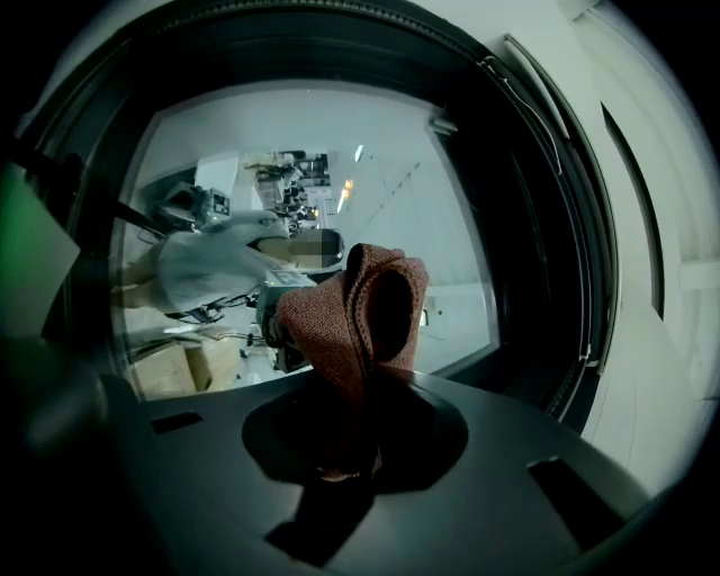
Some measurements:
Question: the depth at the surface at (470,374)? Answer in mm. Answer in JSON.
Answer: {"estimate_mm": 240}

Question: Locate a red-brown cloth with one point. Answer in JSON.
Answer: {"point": [339, 321]}

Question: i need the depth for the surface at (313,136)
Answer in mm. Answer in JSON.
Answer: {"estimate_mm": 430}

